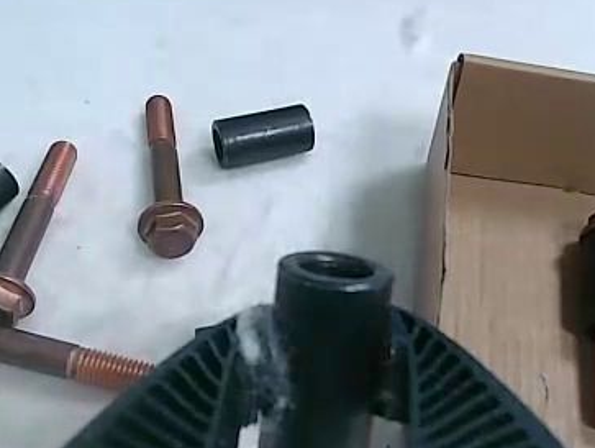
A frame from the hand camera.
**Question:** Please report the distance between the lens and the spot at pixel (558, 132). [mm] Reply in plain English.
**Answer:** The distance from the camera to the spot at pixel (558, 132) is 253 mm.

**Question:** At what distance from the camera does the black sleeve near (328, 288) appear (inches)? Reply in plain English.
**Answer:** The black sleeve near (328, 288) lies at roughly 4.6 in from the camera.

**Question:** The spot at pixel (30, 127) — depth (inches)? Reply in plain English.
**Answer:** The spot at pixel (30, 127) sits 11.3 in from the camera.

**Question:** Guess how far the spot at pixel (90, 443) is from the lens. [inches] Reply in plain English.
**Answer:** From where the picture was taken, the spot at pixel (90, 443) is about 3.8 in away.

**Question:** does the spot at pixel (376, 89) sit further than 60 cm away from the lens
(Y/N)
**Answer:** N

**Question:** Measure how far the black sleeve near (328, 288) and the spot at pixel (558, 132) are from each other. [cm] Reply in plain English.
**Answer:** From the black sleeve near (328, 288) to the spot at pixel (558, 132) it is 16.7 cm.

